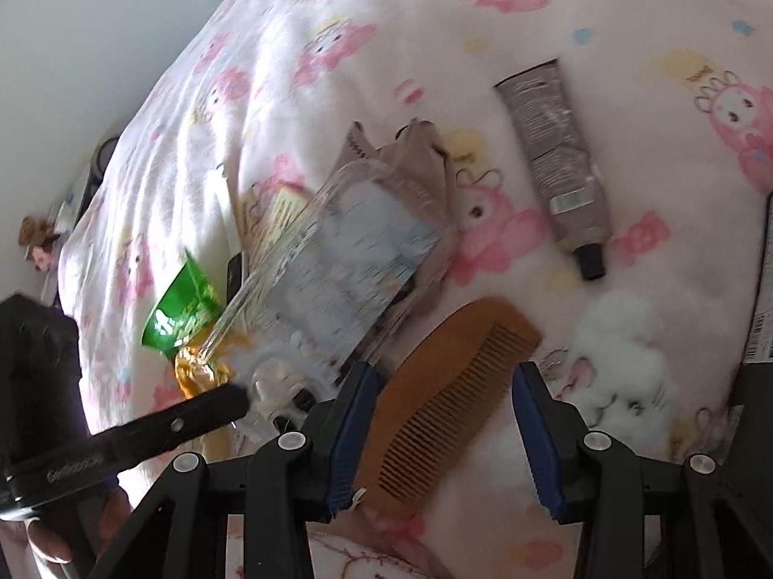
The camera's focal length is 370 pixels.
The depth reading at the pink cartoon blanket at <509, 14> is 21.9 cm.
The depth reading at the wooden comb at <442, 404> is 16.6 cm.
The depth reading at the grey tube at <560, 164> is 18.3 cm.
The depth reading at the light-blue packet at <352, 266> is 16.4 cm.
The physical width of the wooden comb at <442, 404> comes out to 4.9 cm.
